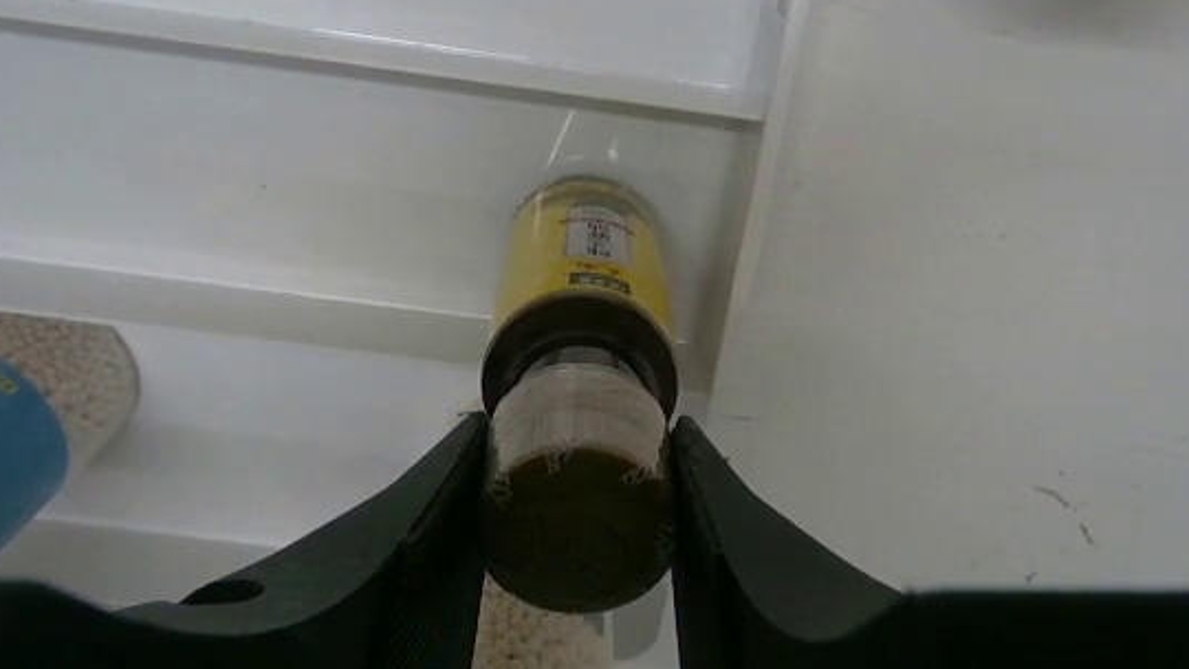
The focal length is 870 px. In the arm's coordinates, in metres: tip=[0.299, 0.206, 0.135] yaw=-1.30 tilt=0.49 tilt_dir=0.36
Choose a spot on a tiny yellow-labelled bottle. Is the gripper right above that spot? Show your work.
Tiny yellow-labelled bottle: pixel (586, 256)
Where the gripper would land: (582, 434)
Offset right in the picture ≈ -0.002 m
Offset up in the picture ≈ 0.021 m
Picture right, in the arm's axes = (cos(yaw), sin(yaw)) = (cos(-1.30), sin(-1.30)) = (0.267, -0.964)
Picture up, in the arm's axes = (-sin(yaw), cos(yaw)) = (0.964, 0.267)
Move = offset right × picture right + offset up × picture up = -0.002 × (0.267, -0.964) + 0.021 × (0.964, 0.267) = (0.020, 0.008) m
Target = tip + move = (0.299, 0.206) + (0.020, 0.008) = (0.319, 0.214) m
Distance to move = √(0.020² + 0.008²) = 0.022 m
Lined up (within 0.02 m)? 0.022 ≥ 0.02, so no
